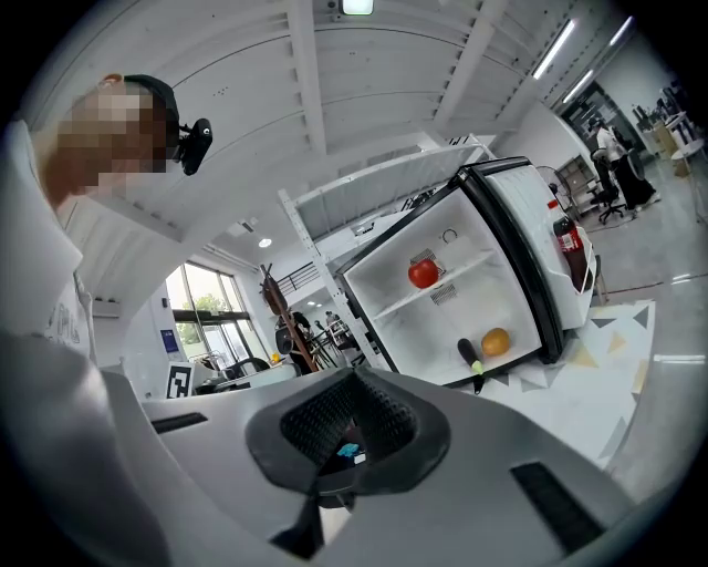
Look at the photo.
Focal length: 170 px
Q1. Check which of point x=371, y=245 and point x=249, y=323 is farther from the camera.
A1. point x=249, y=323

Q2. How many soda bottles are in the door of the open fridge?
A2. There is one soda bottle in the fridge door.

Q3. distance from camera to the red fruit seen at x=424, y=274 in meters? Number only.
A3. 0.40

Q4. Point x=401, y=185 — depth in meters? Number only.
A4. 1.37

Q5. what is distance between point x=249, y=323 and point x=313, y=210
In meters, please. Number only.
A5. 5.83

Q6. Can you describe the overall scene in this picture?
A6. A fisheye view shows a gripper in front of a small open fridge with a few food items inside and a drink in its door. The fridge is in a bright indoor space with a white ceiling, large windows and workshop-like equipment. One person is close to the camera with their face blurred, and another is in the background.

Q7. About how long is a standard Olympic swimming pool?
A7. An Olympic swimming pool is 50 metres long.

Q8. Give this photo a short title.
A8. Gripper Facing an Open Mini Fridge

